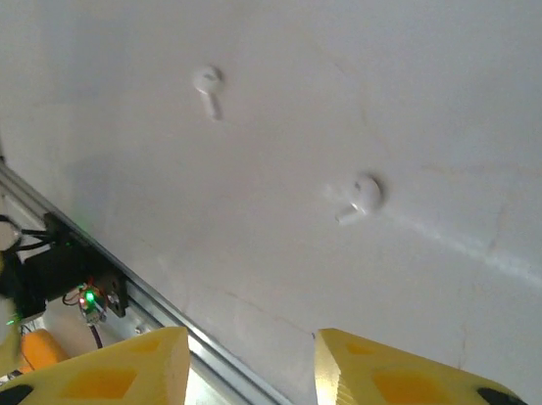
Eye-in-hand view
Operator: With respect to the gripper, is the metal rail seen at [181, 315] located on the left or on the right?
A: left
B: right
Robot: A
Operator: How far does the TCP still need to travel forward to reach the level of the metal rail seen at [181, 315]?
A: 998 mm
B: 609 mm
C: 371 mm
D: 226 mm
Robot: D
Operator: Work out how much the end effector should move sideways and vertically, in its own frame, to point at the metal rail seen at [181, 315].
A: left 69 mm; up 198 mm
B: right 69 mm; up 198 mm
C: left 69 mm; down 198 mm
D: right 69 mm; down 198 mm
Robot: C
